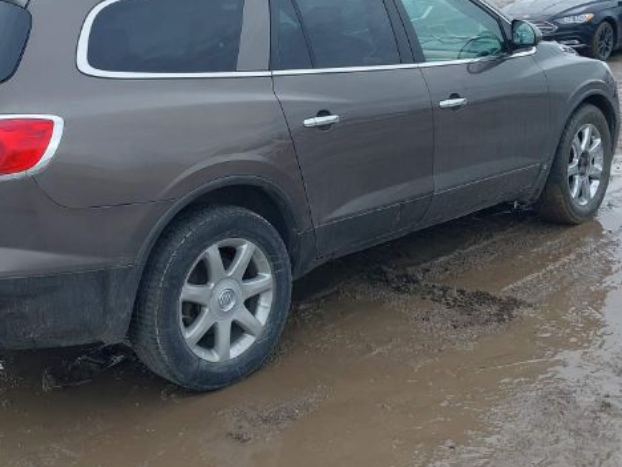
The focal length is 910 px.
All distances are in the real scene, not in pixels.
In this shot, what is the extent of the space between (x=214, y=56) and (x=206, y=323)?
3.77 ft

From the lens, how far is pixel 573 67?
19.4 feet

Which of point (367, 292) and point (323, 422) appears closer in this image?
point (323, 422)

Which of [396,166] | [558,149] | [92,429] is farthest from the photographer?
[558,149]

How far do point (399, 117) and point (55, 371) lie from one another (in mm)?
2063

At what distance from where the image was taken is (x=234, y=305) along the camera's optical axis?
398cm

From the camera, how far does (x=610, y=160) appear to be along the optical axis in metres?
6.45

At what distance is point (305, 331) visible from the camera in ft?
15.1

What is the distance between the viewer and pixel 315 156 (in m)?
4.19

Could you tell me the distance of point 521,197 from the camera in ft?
18.7

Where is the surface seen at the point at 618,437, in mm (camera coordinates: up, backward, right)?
(-774, -3599, 1174)

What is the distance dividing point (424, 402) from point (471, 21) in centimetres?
243

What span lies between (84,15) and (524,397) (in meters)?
2.40

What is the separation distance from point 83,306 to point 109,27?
44.0 inches

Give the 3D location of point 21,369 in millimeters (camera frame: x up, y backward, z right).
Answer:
(-634, -4266, -1354)

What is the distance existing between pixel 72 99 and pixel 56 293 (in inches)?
28.9

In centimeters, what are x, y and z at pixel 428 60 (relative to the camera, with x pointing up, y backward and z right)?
(93, -487, 63)

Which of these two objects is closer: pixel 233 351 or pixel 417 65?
pixel 233 351

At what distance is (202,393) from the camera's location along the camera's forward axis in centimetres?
397

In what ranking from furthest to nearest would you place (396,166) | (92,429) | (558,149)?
(558,149)
(396,166)
(92,429)

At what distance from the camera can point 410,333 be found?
4550 mm

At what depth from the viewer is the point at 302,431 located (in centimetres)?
366

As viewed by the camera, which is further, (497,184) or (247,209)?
(497,184)
